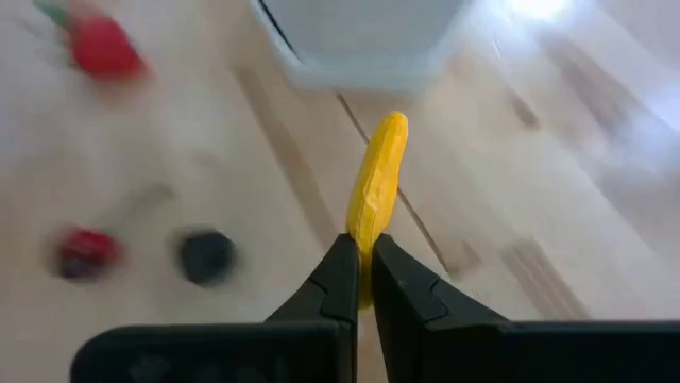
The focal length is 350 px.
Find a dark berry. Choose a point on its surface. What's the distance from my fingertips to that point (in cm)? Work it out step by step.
Where the fingertips would meet: at (372, 251), depth ≈ 10.9 cm
Dark berry: at (205, 255), depth ≈ 14.2 cm
Ahead = object depth - fingertip depth = 14.2 - 10.9 = 3.3 cm
Right of the fingertips ≈ -6.5 cm
Down from the fingertips ≈ 0.8 cm
Total distance = √(ahead² + right² + down²) = √(3.3² + (-6.5)² + 0.8²) = 7.3 cm
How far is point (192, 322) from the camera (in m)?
0.148
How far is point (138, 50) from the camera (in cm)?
20.4
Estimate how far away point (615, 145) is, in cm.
17.9
